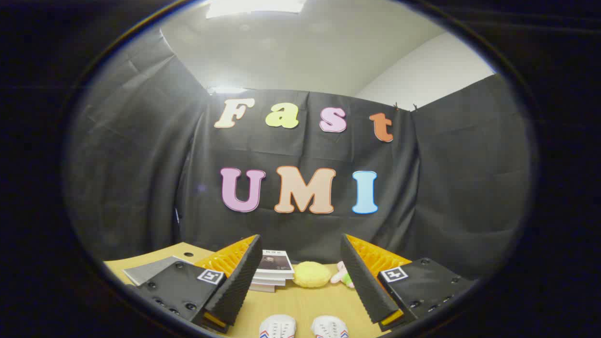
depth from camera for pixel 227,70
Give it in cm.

204.0

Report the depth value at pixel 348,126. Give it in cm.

111.8

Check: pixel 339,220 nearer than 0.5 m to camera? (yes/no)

No

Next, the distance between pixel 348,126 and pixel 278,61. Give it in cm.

201.4

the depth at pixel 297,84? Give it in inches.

101.1

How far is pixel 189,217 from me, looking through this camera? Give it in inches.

35.2

